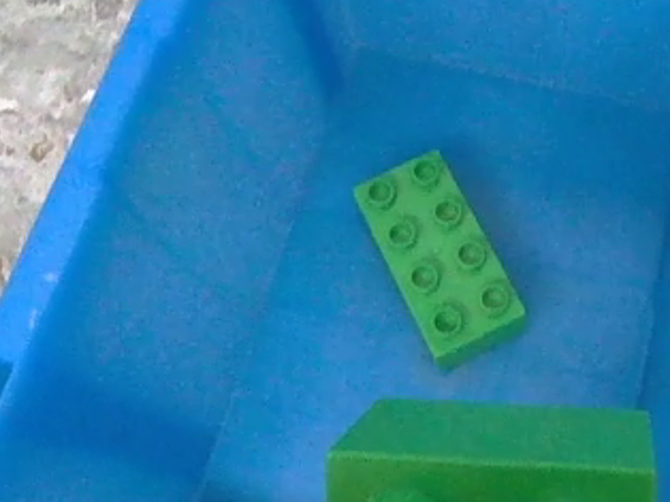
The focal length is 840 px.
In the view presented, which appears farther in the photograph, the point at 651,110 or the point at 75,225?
the point at 651,110

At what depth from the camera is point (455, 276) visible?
0.257 metres

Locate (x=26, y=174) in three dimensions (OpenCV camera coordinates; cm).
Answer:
(-11.0, -2.8, 32.6)

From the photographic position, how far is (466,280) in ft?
0.839

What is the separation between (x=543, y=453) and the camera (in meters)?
0.076

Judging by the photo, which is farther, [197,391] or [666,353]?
[197,391]

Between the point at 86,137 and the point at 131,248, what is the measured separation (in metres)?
0.028

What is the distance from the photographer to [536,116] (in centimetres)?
28.9

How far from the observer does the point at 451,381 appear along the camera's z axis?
0.264 meters

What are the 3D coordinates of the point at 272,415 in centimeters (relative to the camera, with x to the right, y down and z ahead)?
(-1.9, 5.2, 27.1)

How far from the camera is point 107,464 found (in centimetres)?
21.3

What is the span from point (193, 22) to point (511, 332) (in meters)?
0.130

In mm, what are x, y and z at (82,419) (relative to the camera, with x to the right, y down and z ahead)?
(-56, 38, 199)

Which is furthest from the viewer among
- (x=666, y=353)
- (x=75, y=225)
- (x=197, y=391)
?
(x=197, y=391)

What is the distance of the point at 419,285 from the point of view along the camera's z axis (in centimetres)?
25.8

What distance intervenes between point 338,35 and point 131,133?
12.2 centimetres

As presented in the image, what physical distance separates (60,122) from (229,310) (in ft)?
0.390

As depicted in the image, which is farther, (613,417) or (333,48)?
(333,48)

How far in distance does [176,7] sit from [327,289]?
11.2 centimetres

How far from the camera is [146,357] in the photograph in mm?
220

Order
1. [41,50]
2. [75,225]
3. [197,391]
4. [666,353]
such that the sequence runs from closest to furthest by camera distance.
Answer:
[75,225] → [666,353] → [197,391] → [41,50]

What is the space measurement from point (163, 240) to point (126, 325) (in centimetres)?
2.3

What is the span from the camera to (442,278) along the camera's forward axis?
25.7 cm
